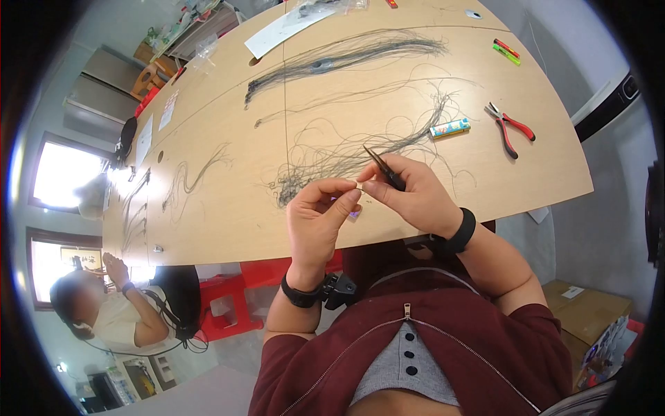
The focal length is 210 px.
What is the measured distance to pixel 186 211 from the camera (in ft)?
1.531

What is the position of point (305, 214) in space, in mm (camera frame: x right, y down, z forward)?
(-35, 0, 221)

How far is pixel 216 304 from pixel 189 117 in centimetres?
124.4

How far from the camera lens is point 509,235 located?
28.29 inches

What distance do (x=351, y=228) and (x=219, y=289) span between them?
3.521 feet

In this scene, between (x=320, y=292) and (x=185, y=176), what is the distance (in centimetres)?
50.7

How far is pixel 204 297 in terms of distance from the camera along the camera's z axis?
106.0 cm

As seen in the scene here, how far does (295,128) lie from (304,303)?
0.323 m

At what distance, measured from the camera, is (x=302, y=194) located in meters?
0.221

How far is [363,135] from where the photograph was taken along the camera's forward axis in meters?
0.362

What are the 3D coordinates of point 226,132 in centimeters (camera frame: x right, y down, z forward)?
(-28.2, -20.6, 45.2)

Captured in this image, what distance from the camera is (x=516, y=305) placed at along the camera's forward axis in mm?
193

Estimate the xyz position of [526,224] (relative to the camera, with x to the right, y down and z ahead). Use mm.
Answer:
(864, 48, 696)

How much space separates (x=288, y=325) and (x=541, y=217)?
3.627ft

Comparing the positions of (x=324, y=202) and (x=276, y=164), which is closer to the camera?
(x=324, y=202)

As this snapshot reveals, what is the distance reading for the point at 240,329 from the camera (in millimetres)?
924

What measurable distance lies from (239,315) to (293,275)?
1020 mm

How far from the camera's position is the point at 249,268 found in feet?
2.278

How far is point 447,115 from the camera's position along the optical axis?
32.3 cm
